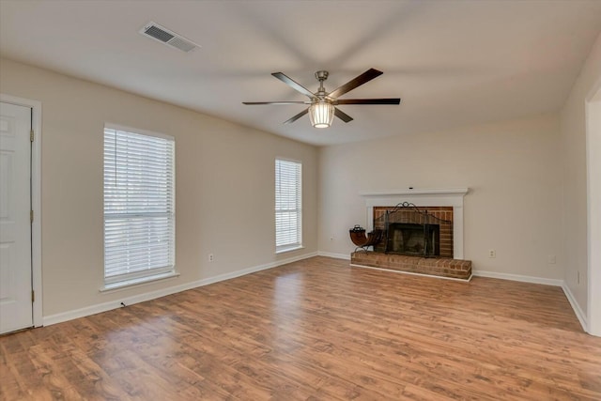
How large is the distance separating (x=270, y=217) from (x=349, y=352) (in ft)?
11.6

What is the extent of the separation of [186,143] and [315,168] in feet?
10.8

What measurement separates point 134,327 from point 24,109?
7.77 feet

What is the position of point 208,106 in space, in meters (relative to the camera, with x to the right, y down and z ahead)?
(-1.25, -1.28, 4.13)

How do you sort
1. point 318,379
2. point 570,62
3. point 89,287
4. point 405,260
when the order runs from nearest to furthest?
1. point 318,379
2. point 570,62
3. point 89,287
4. point 405,260

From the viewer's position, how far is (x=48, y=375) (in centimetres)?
217

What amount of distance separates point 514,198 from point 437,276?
1.72m

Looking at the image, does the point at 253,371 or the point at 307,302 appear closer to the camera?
the point at 253,371

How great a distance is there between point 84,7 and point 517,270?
19.9 ft

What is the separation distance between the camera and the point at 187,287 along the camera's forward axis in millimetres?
4273

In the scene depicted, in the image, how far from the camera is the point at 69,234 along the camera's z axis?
3.18 metres

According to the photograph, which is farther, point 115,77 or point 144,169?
point 144,169

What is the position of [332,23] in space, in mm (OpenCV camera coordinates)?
(237, -1290, 2209)

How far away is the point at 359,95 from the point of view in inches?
142

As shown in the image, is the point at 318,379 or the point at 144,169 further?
the point at 144,169

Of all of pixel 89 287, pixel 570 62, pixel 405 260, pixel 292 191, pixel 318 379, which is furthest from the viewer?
pixel 292 191

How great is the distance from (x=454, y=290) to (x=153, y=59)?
14.9ft

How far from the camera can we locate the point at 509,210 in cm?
481

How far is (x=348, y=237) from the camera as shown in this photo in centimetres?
654

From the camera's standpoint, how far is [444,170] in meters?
5.40

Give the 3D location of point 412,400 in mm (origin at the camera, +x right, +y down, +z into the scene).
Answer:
(693, 1235, 1867)

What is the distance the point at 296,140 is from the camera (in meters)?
6.28

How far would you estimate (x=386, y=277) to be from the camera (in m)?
4.93
